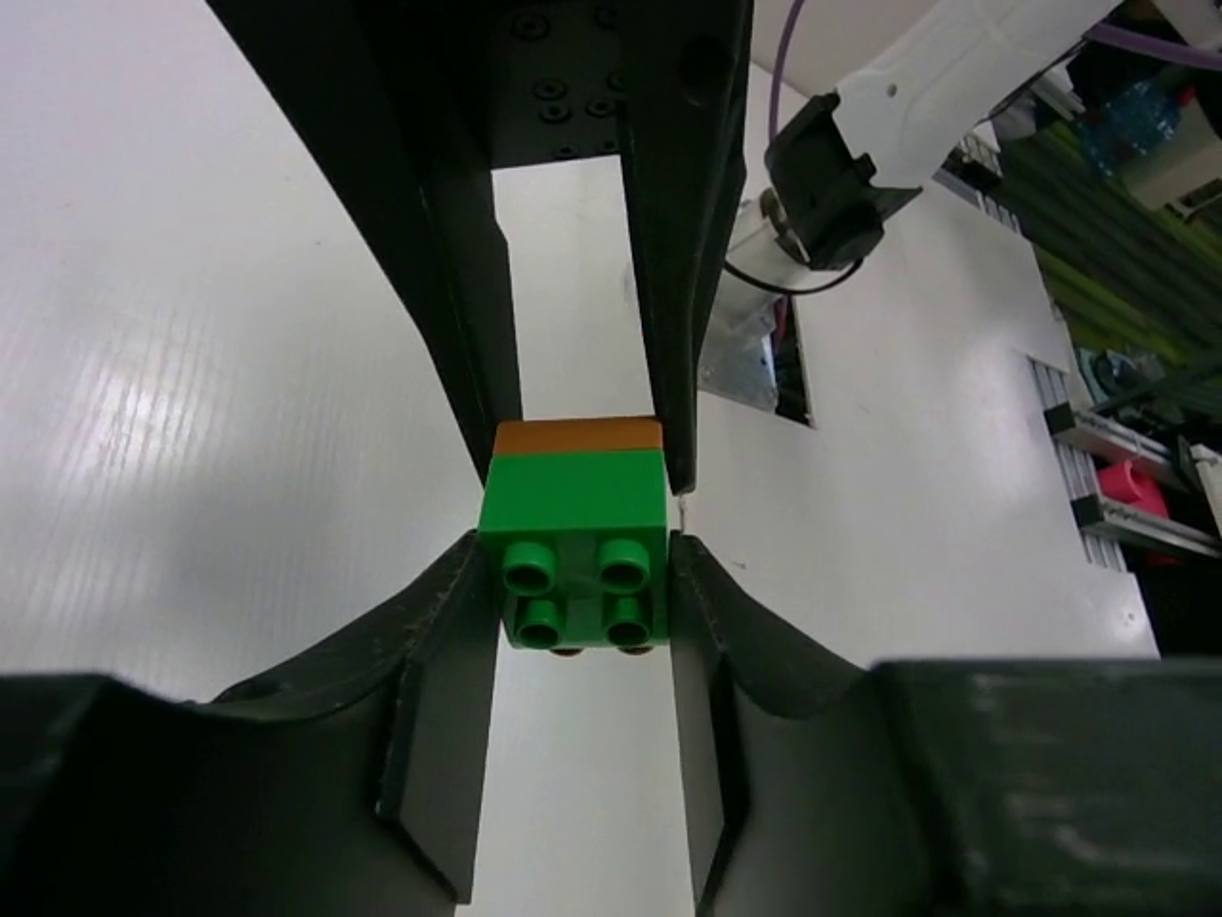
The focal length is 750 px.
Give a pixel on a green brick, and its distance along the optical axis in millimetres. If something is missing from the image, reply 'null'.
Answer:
x=573, y=543, 126 mm
